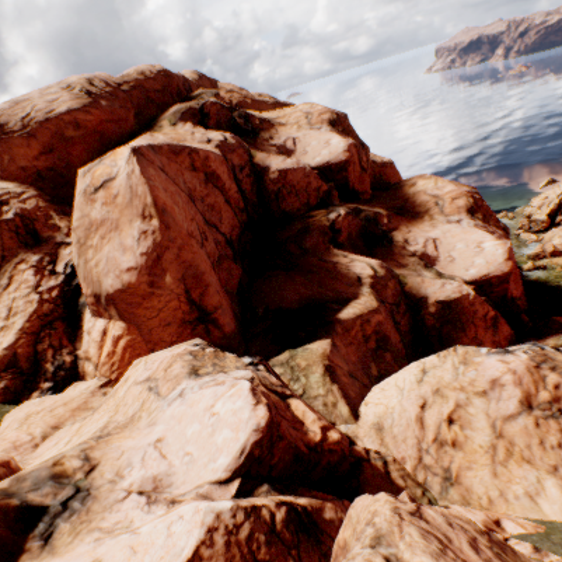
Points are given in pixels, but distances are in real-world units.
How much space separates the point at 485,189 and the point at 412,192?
47712 millimetres

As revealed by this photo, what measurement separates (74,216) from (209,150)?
33.8ft

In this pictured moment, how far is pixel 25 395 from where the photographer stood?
26502 mm

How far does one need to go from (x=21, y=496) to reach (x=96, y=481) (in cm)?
203

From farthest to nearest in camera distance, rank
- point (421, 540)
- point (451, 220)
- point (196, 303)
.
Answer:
point (451, 220) → point (196, 303) → point (421, 540)

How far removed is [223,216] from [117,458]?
68.7 ft

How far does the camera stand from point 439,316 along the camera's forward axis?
3064 cm

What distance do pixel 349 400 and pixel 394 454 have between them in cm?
331

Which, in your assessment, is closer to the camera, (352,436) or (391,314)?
(352,436)

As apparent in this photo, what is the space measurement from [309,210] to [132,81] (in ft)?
66.0

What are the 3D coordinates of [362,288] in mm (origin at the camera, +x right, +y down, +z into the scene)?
(5041, 522, 28918)

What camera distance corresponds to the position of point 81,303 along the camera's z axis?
29.2 m

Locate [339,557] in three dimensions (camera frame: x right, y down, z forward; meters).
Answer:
(0.76, 3.63, 5.69)

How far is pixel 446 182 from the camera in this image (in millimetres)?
43341

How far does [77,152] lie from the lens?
113 ft

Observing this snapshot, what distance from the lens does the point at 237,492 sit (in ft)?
37.2

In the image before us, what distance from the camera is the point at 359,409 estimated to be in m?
18.7

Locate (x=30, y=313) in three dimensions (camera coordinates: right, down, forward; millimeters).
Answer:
(-16166, 2079, 27573)

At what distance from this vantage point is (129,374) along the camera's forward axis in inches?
757

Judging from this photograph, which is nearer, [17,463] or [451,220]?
[17,463]

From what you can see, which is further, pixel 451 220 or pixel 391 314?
pixel 451 220

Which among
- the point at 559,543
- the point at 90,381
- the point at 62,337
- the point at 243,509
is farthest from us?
the point at 62,337

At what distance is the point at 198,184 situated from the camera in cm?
3027
